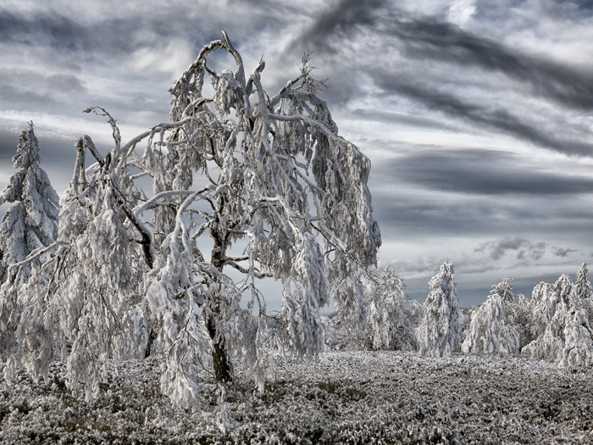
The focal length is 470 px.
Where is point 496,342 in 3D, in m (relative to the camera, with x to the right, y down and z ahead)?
(16.36, 9.77, 36.96)

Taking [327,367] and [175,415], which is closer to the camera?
[175,415]

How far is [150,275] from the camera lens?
899cm

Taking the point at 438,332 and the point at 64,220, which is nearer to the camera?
the point at 64,220

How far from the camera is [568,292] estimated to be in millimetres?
26567

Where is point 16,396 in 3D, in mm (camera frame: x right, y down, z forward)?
(-7824, 4893, 14188)

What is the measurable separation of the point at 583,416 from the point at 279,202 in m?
10.1

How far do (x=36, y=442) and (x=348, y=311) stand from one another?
7.69m

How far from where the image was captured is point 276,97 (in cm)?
1405

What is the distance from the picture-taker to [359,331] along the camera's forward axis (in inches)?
511

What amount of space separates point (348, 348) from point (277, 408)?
4038 centimetres

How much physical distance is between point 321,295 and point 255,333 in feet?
6.65

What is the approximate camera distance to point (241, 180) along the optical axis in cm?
1167

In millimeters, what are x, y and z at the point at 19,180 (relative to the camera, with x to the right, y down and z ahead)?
(-16186, -2505, 29689)

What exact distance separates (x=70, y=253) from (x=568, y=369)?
881 inches

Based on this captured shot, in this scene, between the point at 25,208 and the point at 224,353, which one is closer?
the point at 224,353

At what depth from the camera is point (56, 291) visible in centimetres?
1035

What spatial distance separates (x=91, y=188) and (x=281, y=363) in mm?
13115

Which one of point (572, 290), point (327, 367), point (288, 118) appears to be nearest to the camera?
point (288, 118)

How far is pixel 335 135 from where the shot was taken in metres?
13.0

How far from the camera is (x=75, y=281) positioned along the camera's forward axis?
31.0ft

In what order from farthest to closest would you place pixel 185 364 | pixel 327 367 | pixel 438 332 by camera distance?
pixel 438 332 > pixel 327 367 > pixel 185 364

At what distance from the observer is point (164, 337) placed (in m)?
9.01
